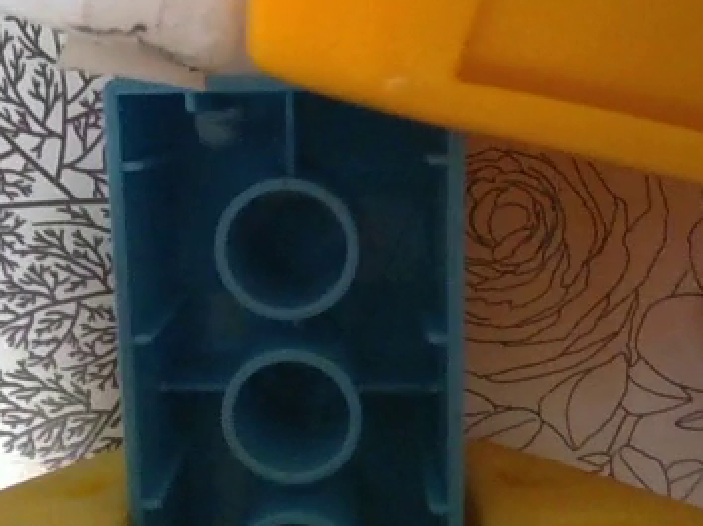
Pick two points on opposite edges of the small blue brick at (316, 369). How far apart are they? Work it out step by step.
True size ~ 3.2 cm
Edges: (122, 369), (459, 369)
Size in pixels = 459 - 122 = 337 px
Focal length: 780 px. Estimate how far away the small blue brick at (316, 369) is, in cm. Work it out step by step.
Distance = focal length * true size / size in pixels = 780 * 3.2 / 337 = 7.4 cm
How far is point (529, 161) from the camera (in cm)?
8.9
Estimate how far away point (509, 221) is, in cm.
9.0
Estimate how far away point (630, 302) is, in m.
0.09
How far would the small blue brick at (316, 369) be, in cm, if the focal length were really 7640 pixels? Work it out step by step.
Distance = focal length * true size / size in pixels = 7640 * 3.2 / 337 = 72.5 cm
